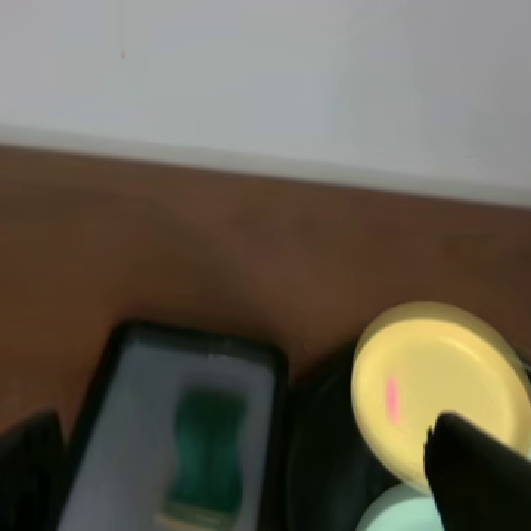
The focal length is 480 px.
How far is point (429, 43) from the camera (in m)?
0.555
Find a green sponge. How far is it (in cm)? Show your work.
Pixel: (205, 493)
Opposite edges: (175, 456), (239, 467)
Size in pixels = √((239 − 175)² + (467 − 456)²) = 65 px
Actual size ≈ 6.2 cm
Depth = focal length × actual size / size in pixels = 480 × 6.2 / 65 = 45.8 cm
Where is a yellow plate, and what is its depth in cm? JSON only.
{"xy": [438, 366], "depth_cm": 52.3}
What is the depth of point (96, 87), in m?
0.640
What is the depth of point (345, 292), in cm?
59.3
